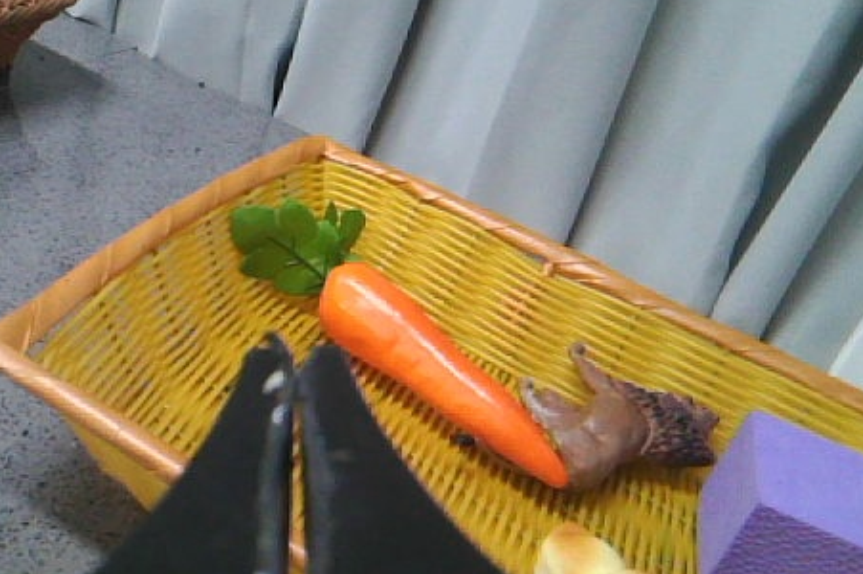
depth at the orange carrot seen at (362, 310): 44.8 cm.
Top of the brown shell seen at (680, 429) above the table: 4.1 cm.
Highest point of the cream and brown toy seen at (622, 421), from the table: 4.1 cm.
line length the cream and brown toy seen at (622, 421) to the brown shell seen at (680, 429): 3.0 cm.
